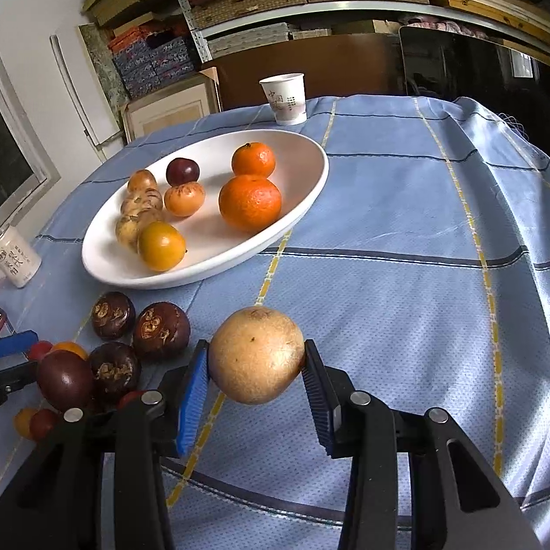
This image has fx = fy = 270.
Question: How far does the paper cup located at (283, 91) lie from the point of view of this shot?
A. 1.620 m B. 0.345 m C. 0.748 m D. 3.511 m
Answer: B.

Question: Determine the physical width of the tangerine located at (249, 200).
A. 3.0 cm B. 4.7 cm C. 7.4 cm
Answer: B.

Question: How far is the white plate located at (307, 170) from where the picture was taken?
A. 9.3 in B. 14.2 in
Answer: A.

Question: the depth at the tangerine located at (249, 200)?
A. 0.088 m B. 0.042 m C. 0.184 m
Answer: C.

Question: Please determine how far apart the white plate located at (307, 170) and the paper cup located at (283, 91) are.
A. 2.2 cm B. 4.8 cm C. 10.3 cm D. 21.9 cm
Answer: D.

